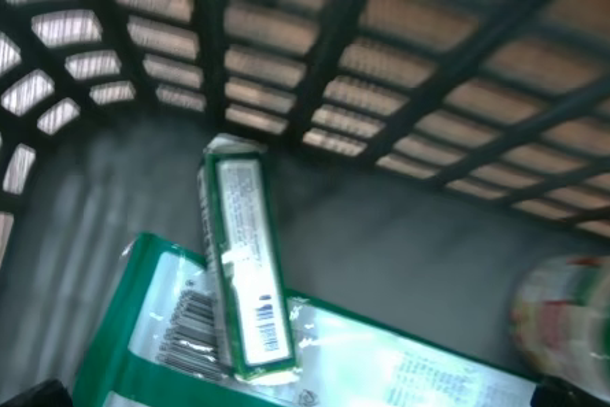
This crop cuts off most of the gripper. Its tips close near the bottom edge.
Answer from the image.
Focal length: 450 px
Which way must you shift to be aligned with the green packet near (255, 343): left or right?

For the green packet near (255, 343), it's left.

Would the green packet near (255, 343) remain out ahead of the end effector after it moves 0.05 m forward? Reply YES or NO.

YES

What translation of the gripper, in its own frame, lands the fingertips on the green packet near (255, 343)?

It's 0.018 m to the left, 0.038 m down and 0.070 m forward.

